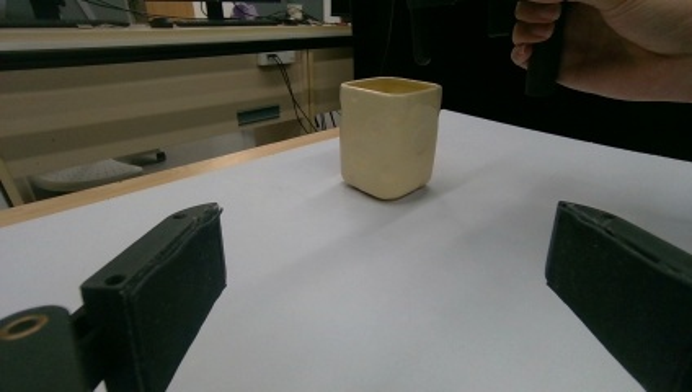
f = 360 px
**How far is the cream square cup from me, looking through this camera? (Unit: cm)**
31.6 centimetres.

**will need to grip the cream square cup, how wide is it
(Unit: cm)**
9.9 centimetres.

